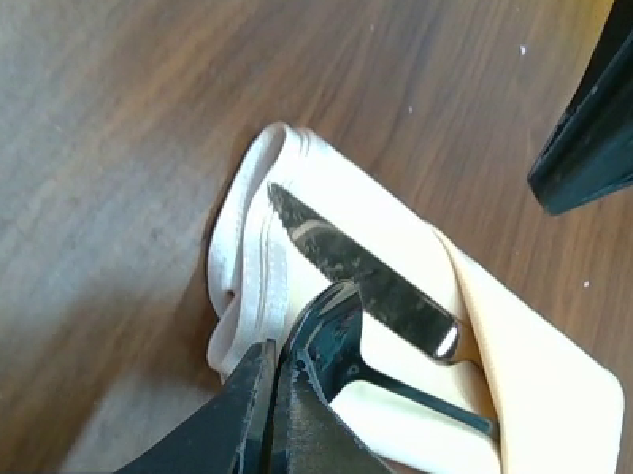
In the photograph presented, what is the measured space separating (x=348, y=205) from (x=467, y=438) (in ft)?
0.373

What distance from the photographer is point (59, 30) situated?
0.554ft

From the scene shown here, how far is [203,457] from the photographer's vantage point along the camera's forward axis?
0.263 ft

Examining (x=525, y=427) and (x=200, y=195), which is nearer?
(x=200, y=195)

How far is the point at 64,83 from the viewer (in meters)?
0.169

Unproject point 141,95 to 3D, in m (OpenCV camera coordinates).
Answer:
(-0.052, -0.042, 0.184)

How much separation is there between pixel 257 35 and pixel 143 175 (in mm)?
67

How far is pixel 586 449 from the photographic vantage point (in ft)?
0.997

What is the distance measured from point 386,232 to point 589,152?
0.073 meters

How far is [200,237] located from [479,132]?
16.4 centimetres

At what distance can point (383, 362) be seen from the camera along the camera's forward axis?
231 millimetres

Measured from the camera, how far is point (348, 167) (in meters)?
0.215

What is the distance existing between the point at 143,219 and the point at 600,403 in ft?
0.836

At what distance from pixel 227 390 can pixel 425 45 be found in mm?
211

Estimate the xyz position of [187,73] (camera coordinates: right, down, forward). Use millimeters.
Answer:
(-40, -51, 194)

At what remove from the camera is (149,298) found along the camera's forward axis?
181 millimetres

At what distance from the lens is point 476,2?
304mm

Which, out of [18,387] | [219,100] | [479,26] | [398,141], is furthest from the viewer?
[479,26]

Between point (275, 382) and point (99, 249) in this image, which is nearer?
point (275, 382)

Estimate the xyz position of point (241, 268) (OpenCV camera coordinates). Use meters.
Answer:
(-0.023, 0.010, 0.188)

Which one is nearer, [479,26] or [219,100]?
[219,100]

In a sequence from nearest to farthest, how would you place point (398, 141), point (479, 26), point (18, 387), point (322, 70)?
1. point (18, 387)
2. point (322, 70)
3. point (398, 141)
4. point (479, 26)

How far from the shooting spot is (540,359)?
0.937ft
